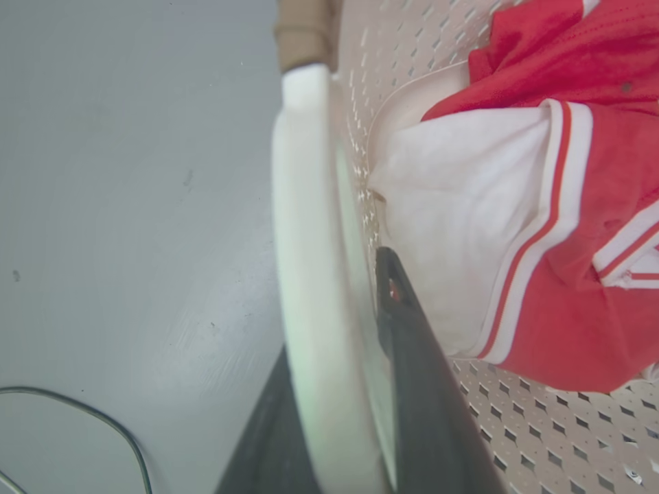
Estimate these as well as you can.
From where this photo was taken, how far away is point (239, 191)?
approx. 39.3 cm

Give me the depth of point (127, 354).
approx. 42.2 cm

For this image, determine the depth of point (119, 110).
approx. 41.5 cm

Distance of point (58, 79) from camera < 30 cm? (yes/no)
no

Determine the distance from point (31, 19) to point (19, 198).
approx. 22.0 cm

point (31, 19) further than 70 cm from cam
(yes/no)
no

